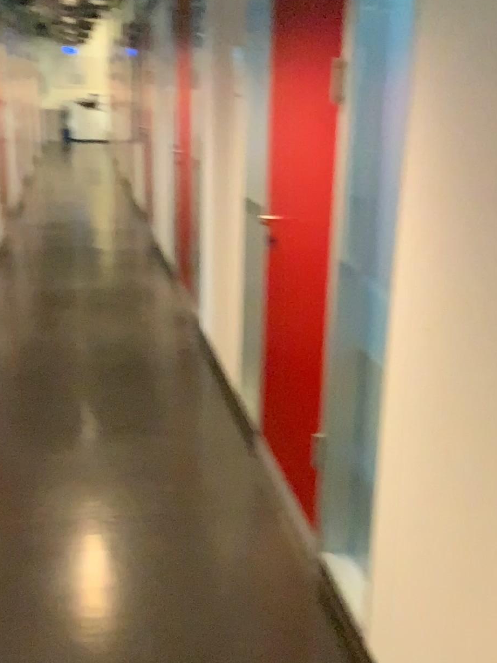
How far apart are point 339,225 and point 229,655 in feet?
4.25

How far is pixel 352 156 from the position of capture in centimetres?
251

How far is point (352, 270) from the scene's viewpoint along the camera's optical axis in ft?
8.52

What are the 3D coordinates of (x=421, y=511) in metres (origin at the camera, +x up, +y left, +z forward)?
(-0.43, -0.41, 2.02)

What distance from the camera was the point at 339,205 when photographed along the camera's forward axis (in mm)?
2574

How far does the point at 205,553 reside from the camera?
9.82 feet

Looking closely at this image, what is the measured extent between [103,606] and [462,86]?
1.85 meters

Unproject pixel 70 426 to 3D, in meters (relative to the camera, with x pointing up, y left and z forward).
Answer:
(-0.45, 0.85, 4.06)

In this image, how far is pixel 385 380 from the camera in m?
2.23

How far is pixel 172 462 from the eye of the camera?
3697 mm

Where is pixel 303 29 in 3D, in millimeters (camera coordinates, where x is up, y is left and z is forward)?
(1068, -193, 3117)

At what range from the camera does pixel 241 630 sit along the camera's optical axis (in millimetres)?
2555

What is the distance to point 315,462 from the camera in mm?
2908

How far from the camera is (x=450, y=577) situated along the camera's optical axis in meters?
1.87

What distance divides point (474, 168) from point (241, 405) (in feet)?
9.03
